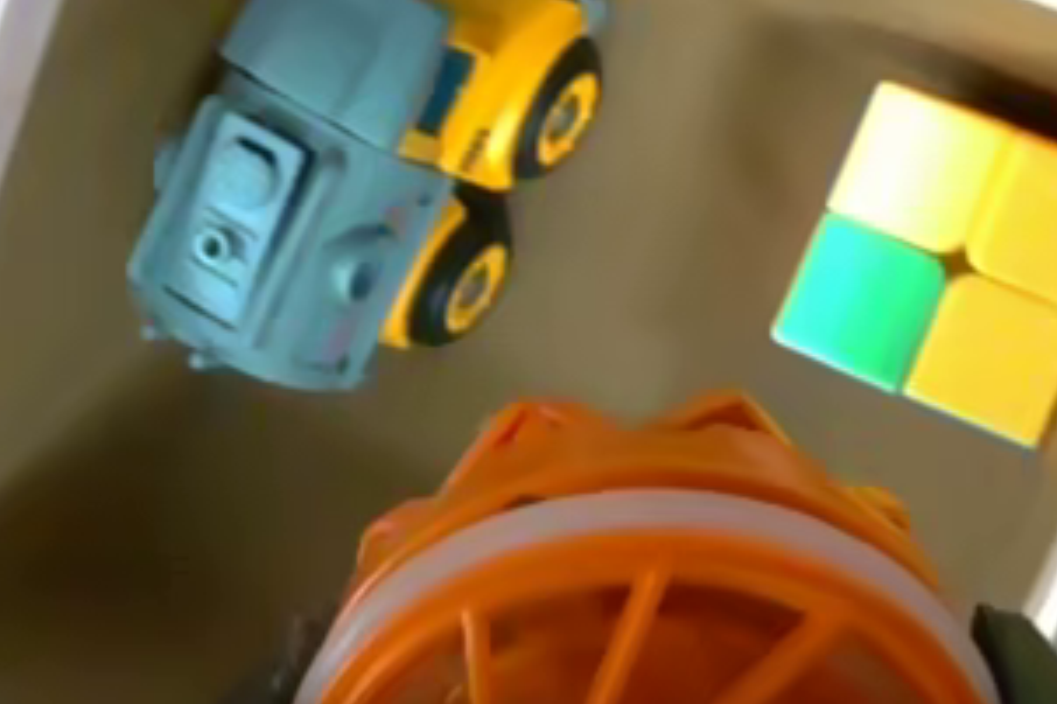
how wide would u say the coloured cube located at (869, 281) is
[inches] 1.0
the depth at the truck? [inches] 8.1
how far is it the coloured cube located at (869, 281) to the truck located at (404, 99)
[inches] 3.6
